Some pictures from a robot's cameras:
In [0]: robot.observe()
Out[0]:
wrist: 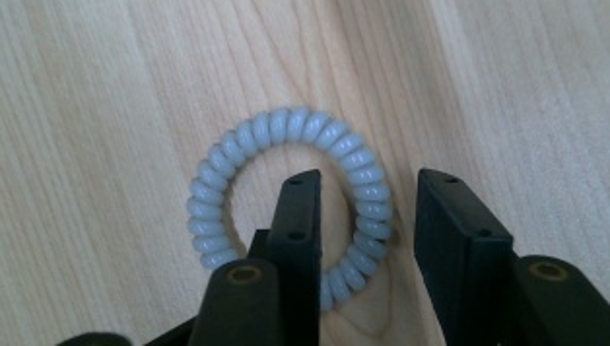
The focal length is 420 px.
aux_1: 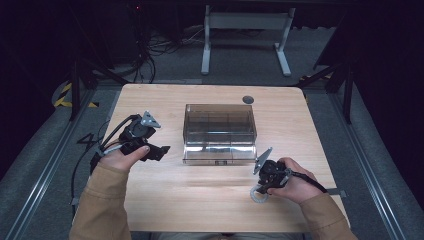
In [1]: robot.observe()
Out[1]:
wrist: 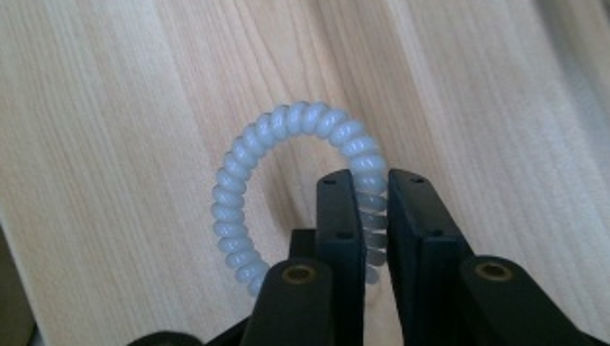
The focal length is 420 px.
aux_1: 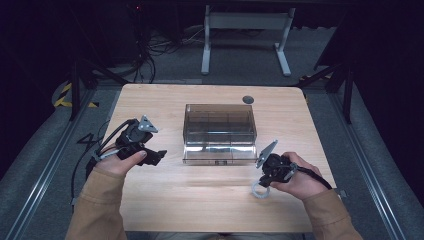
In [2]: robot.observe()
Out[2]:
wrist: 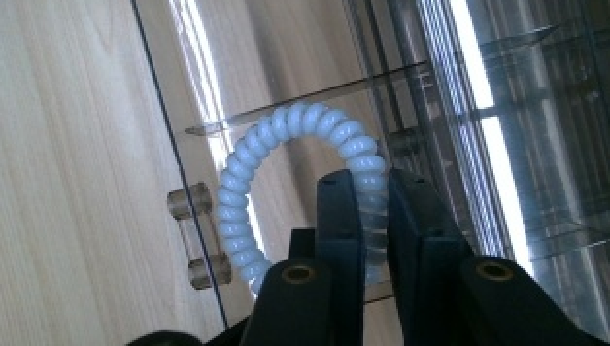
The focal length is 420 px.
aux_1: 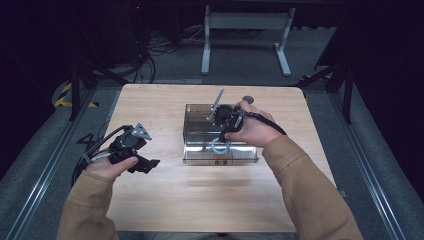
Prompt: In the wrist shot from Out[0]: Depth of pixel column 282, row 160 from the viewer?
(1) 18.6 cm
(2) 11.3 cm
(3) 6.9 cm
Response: (2)

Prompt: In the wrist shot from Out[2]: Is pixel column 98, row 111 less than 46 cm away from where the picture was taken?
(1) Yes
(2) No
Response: (1)

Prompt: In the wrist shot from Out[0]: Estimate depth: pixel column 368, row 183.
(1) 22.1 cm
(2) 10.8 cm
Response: (2)

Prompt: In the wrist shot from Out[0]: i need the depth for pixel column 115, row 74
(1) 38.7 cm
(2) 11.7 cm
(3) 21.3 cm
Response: (2)

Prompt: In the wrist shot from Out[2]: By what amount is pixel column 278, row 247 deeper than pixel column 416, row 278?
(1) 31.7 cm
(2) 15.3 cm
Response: (2)

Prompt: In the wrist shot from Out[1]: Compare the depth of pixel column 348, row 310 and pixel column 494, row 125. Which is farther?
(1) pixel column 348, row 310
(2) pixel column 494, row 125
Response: (2)

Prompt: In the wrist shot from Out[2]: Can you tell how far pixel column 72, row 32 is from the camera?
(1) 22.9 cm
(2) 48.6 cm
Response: (1)

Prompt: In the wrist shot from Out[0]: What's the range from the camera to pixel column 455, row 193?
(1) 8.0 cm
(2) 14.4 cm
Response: (1)

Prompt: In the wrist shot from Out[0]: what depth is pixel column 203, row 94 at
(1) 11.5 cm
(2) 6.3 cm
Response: (1)

